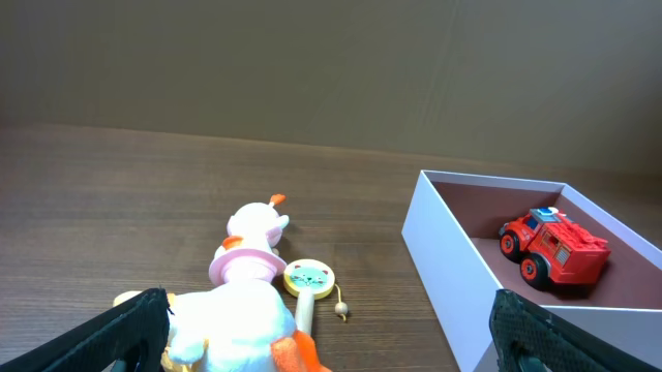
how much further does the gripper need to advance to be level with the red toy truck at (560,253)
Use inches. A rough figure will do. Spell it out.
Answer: Eight inches
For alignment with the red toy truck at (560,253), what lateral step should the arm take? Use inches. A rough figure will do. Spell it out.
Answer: Nine inches to the right
